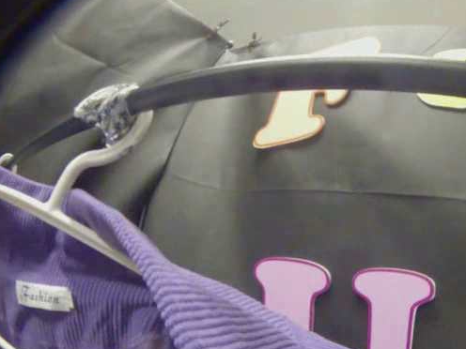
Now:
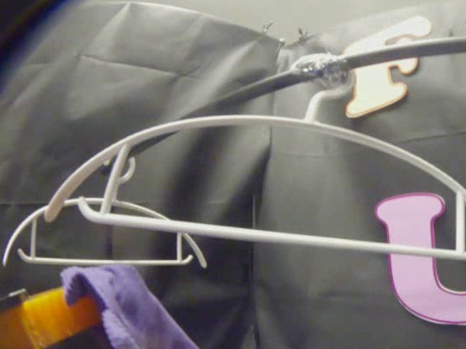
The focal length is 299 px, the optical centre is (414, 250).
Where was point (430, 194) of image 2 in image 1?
[316, 265]
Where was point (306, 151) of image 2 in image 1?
[202, 179]
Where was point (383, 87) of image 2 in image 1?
[300, 117]
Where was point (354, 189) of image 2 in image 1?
[239, 236]
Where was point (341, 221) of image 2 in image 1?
[219, 272]
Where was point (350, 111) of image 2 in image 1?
[258, 140]
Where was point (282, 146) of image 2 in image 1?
[179, 167]
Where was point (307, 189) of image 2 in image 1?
[190, 229]
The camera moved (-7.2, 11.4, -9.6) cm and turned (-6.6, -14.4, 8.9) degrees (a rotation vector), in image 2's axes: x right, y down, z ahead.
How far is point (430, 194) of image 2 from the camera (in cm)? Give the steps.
In image 1: (316, 265)
Lens distortion: too large to triangulate
Estimated depth ≈ 59.2 cm
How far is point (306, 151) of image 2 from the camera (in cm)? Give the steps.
In image 1: (202, 179)
Lens distortion: too large to triangulate
Estimated depth ≈ 67.6 cm
